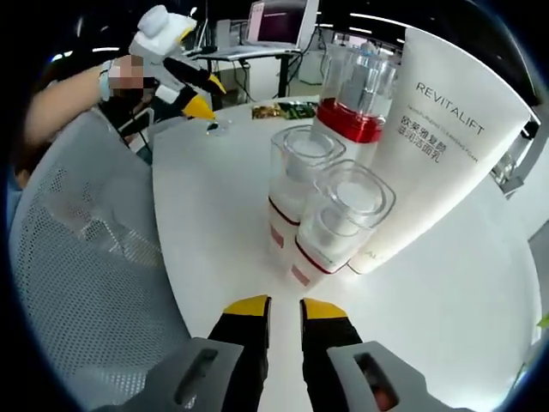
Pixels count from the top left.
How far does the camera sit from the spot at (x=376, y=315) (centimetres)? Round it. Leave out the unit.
14
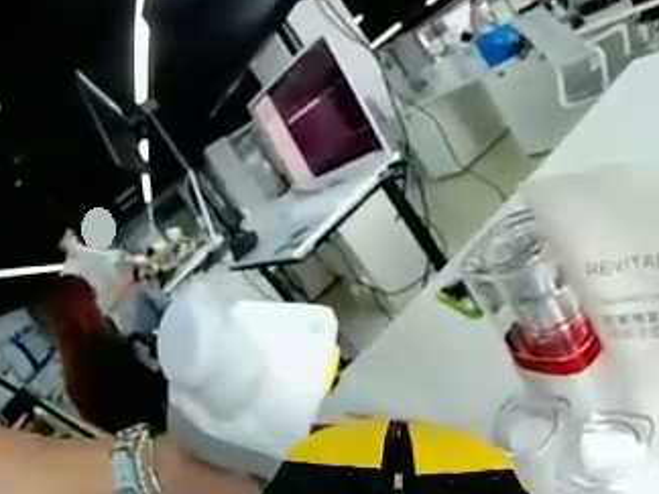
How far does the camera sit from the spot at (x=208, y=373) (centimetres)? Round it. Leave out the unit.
15
